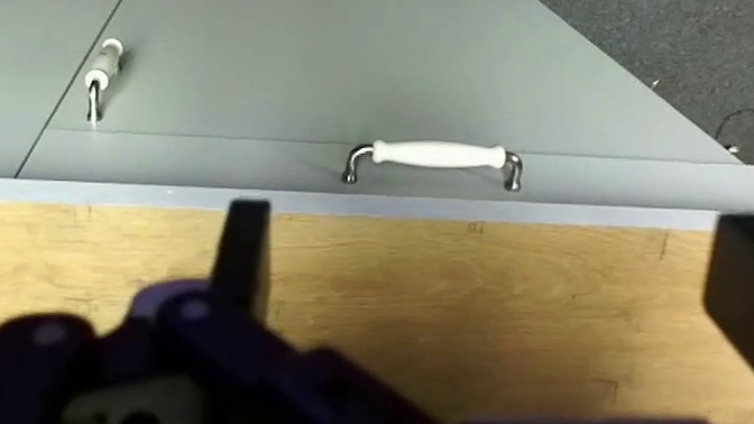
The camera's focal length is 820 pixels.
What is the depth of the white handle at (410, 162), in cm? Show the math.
Actual span ≈ 12.9 cm
Edge pixels: (346, 159), (522, 168)
Apparent span = sqrt((522 - 346)^2 + (168 - 159)^2) = 176 px
Depth = focal length * actual span / apparent span = 820 * 12.9 / 176 = 60.1 cm
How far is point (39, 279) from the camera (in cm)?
48.4
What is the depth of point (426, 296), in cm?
52.2
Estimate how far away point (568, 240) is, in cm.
51.5
